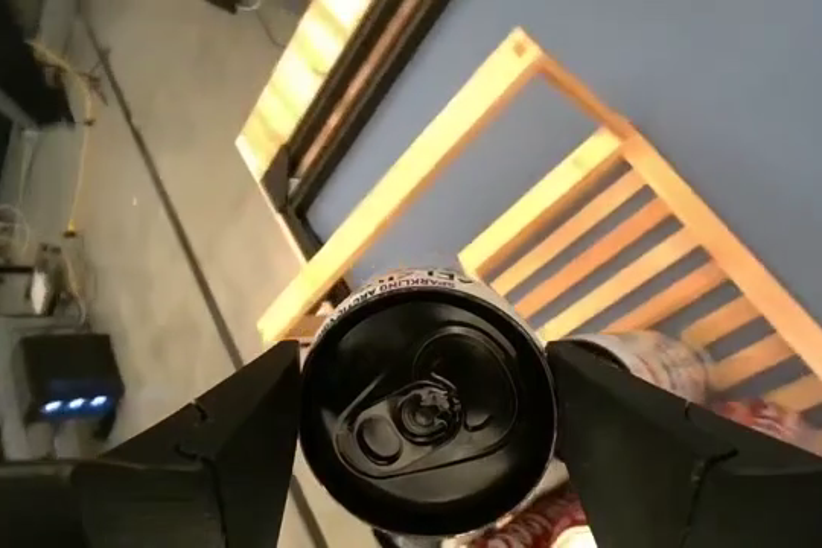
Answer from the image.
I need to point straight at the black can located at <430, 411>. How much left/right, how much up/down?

Right by 0.0 inches, down by 0.1 inches.

